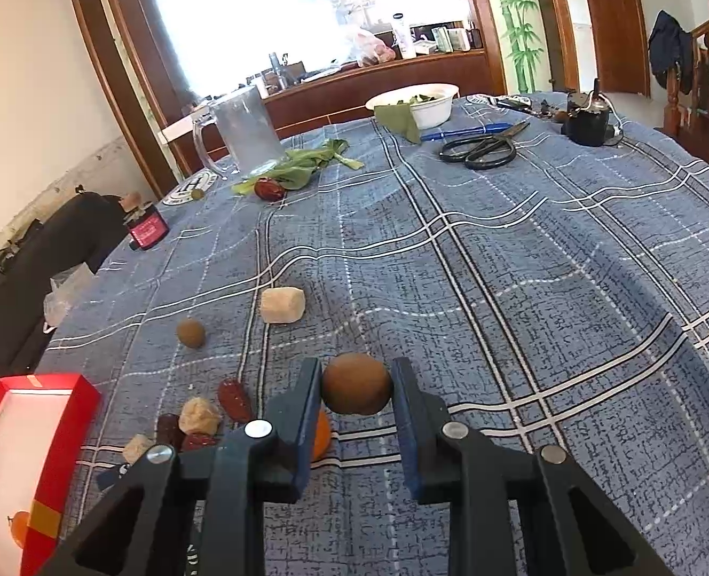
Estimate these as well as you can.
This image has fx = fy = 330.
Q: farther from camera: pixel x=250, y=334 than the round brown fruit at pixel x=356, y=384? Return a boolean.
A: True
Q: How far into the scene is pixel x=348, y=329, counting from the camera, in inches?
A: 7.7 in
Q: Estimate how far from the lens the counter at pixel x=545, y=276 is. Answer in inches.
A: 7.3 in
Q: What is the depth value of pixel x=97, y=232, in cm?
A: 99.5 cm
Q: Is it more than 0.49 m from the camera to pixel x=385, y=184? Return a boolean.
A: False
